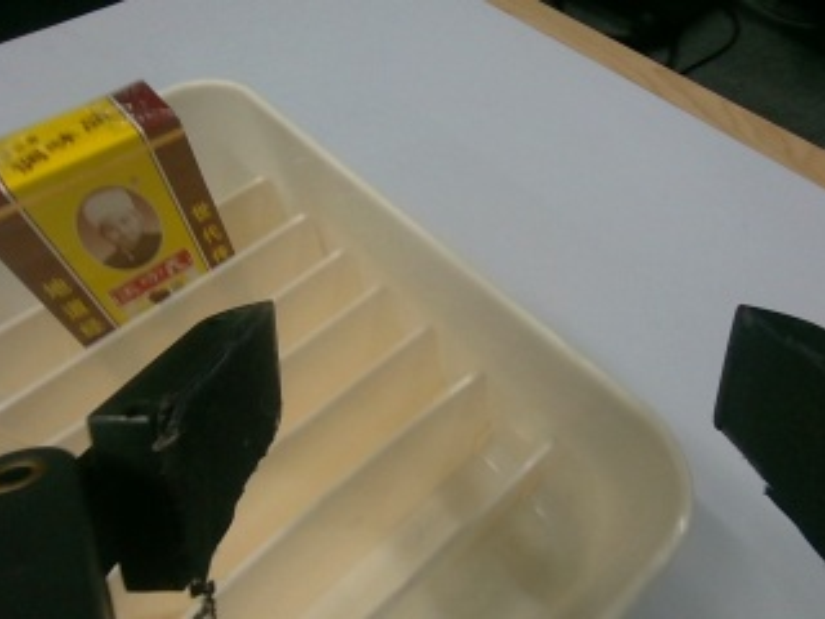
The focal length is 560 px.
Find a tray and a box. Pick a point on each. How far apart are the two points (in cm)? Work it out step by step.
Tray: at (467, 491), depth ≈ 22.0 cm
Box: at (81, 197), depth ≈ 15.3 cm
Offset across the image ≈ 15.0 cm
Depth offset = 22.0 - 15.3 = 6.7 cm
Straight-line distance = √(offset across the image² + depth offset²) = √(15.0² + 6.7²) = 16.4 cm
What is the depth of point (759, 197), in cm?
31.7
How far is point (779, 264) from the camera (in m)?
0.290
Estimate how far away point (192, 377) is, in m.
0.068
